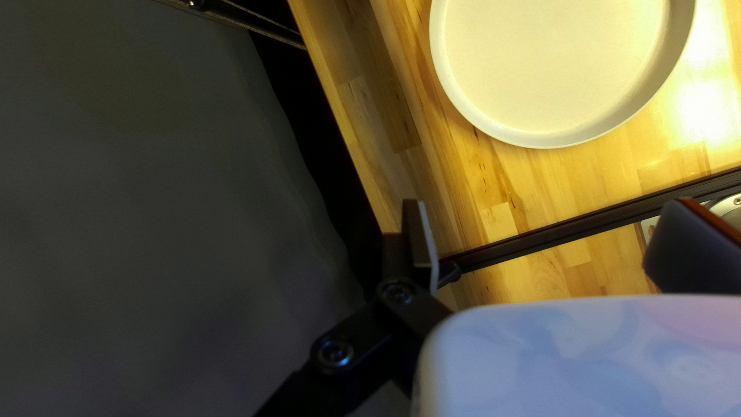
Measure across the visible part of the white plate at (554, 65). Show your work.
True size ≈ 22.5 cm
Edge pixels: (437, 74), (669, 74)
Apparent size = 669 − 437 = 232 px
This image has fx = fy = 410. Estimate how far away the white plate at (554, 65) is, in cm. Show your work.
Depth = focal length × true size / apparent size = 410 × 22.5 / 232 = 39.8 cm
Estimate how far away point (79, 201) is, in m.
0.330
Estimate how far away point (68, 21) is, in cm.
36.8
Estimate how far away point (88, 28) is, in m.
0.385
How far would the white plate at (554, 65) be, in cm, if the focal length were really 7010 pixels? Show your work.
Depth = focal length × true size / apparent size = 7010 × 22.5 / 232 = 679.8 cm
